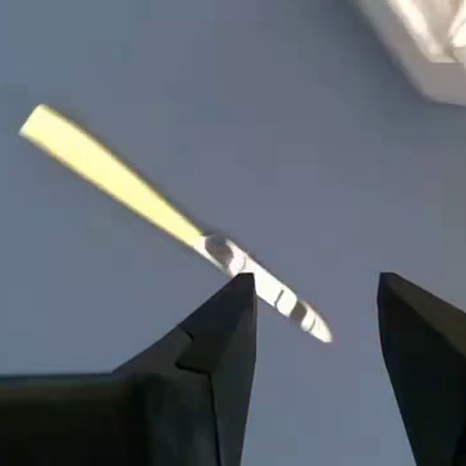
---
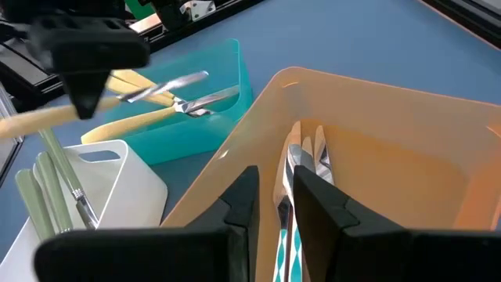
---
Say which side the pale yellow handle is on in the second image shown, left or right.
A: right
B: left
B
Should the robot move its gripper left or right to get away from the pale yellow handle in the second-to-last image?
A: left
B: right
B
